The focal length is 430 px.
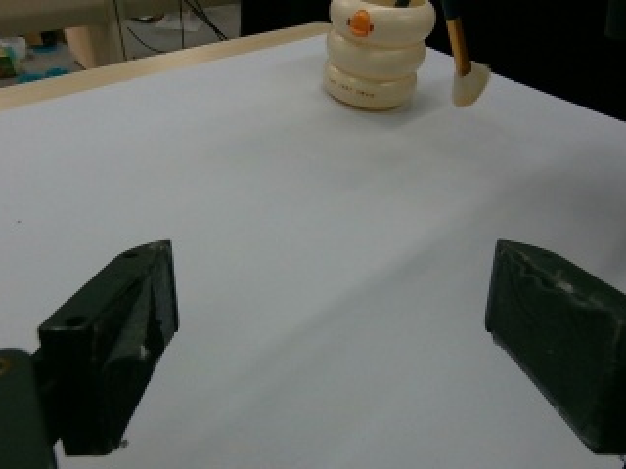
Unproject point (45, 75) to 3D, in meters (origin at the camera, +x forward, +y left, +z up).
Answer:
(1.900, 1.230, 0.734)

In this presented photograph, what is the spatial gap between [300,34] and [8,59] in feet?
6.138

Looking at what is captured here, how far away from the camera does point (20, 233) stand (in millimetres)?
270

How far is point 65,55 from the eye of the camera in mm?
2071

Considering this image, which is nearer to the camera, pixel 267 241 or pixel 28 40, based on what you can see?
pixel 267 241

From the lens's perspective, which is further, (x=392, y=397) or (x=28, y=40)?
(x=28, y=40)

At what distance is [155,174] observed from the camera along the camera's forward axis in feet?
1.090

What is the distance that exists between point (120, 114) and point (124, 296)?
375 millimetres

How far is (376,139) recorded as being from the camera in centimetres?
40.7

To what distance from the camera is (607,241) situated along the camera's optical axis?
0.335 m

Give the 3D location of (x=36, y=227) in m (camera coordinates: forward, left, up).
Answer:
(0.276, 0.185, 0.005)

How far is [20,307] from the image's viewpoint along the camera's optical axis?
0.756 feet

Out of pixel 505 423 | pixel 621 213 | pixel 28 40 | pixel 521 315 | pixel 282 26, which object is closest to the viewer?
pixel 521 315

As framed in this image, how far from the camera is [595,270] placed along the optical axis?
0.309 metres

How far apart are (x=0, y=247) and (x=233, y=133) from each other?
0.673ft

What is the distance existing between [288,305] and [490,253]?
155mm

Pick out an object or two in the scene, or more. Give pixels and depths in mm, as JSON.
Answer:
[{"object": "cream ringed holder", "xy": [370, 59], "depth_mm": 408}]

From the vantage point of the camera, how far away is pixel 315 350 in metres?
0.234
